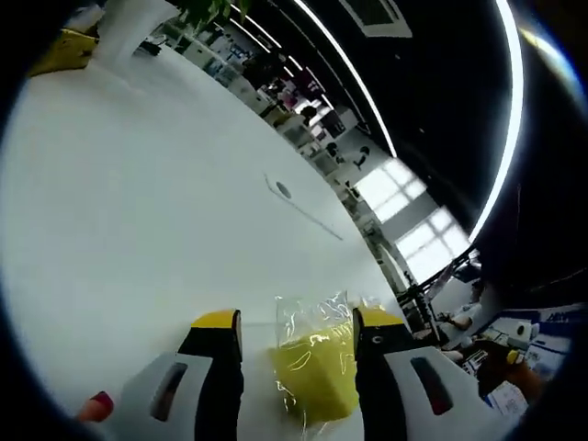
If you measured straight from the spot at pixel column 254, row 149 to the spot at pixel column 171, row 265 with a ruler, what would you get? around 35.1 centimetres
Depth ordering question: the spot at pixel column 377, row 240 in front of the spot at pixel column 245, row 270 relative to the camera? no
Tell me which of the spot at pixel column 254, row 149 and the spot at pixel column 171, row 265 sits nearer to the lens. the spot at pixel column 171, row 265
